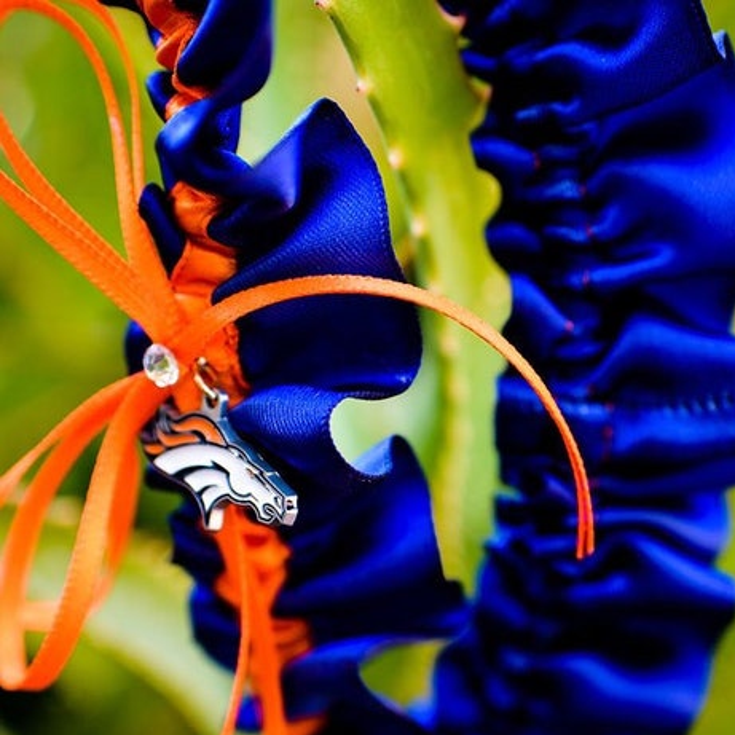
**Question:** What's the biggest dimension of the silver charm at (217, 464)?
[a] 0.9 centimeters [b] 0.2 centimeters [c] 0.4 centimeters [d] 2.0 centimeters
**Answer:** d

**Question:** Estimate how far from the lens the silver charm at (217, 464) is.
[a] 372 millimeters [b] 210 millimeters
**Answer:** b

